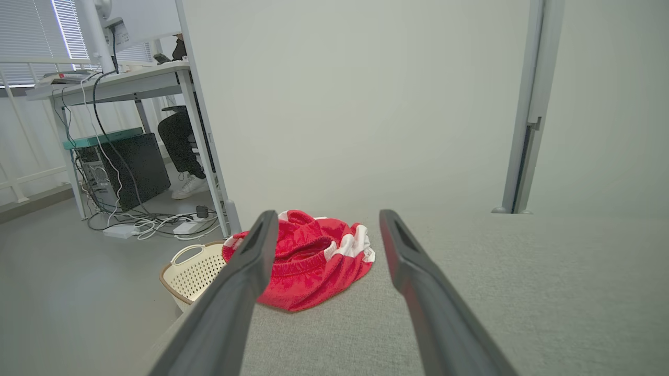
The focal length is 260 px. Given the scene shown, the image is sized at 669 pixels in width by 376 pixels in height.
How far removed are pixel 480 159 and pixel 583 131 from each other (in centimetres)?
24.6

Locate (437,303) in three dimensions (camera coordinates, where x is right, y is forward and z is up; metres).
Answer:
(0.026, 0.065, -0.026)

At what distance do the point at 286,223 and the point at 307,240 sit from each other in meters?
0.05

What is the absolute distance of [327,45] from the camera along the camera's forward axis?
732mm

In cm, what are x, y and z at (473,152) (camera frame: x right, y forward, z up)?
(40.6, 73.9, 14.0)

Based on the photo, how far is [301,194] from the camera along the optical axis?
952 millimetres

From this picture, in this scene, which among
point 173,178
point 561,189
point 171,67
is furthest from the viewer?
point 173,178

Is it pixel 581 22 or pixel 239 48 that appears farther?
pixel 239 48

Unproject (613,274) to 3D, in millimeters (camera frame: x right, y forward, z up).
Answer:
(328, 283, -87)

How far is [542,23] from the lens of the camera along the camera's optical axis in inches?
22.87

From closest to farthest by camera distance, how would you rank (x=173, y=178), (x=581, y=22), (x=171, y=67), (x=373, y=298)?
(x=373, y=298) → (x=581, y=22) → (x=171, y=67) → (x=173, y=178)

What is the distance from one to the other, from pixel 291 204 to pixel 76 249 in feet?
4.44

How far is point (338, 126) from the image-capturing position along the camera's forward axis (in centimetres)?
81.6

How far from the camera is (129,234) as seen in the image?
1459 millimetres

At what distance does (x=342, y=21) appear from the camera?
2.287 feet

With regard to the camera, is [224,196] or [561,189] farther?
[224,196]

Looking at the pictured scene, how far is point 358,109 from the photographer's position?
779mm

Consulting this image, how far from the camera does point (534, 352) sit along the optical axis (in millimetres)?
216

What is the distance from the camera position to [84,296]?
1001mm

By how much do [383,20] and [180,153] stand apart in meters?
1.76

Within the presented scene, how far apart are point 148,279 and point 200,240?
0.995 feet

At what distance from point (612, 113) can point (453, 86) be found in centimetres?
38.5
